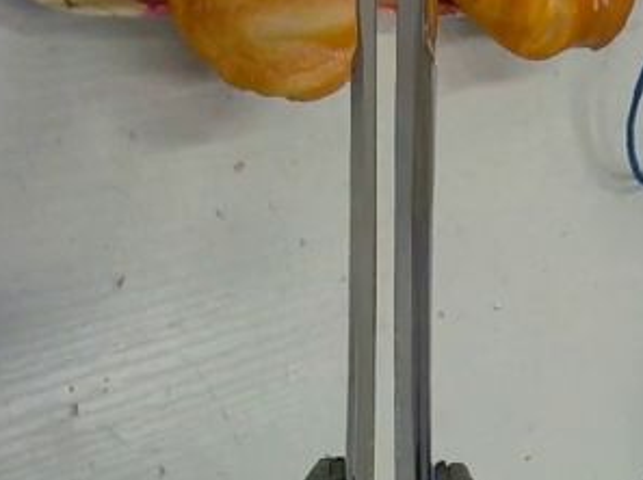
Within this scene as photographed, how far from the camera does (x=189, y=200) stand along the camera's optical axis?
0.255 meters

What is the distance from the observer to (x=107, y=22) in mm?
243

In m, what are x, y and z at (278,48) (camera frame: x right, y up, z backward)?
(-0.010, 0.046, -0.216)

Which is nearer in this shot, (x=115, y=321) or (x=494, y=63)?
(x=115, y=321)

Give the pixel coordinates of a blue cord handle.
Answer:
(631, 124)

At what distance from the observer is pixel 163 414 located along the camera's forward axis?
24.9cm

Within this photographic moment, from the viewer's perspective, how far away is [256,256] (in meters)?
0.268

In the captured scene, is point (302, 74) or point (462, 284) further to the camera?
point (462, 284)

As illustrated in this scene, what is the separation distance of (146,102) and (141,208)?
2.9 centimetres

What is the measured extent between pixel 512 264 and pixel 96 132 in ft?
0.557

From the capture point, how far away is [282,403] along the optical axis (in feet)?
0.893

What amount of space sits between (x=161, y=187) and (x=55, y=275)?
0.126 ft

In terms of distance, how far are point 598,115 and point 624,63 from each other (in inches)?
1.23

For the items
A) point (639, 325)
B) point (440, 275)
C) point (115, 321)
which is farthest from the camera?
point (639, 325)

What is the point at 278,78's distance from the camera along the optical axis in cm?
21.9

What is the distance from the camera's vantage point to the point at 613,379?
1.231 ft

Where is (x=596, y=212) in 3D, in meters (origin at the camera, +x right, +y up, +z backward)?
(0.123, 0.013, -0.367)

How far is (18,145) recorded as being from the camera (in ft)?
0.751
